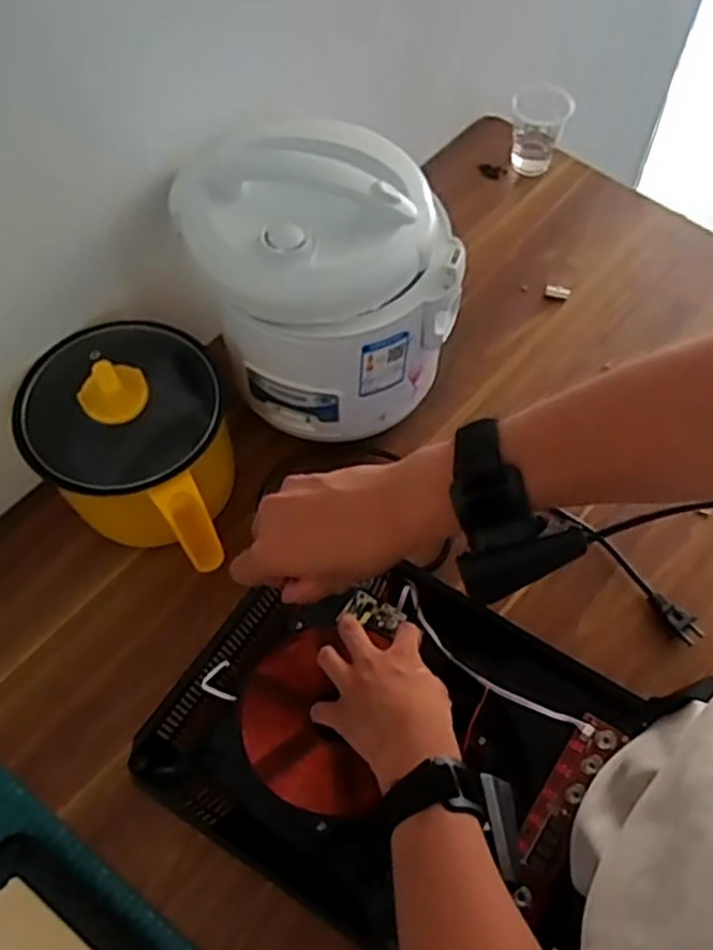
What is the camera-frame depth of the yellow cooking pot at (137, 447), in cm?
65.9
